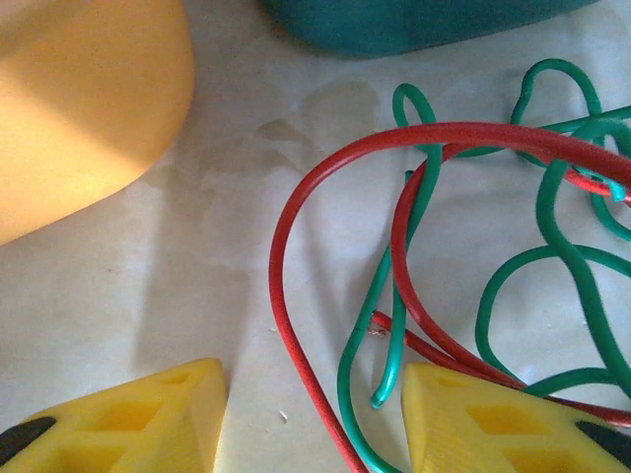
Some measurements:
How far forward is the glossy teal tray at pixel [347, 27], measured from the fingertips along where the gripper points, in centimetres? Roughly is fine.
6
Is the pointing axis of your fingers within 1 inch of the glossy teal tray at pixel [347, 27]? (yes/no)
No.
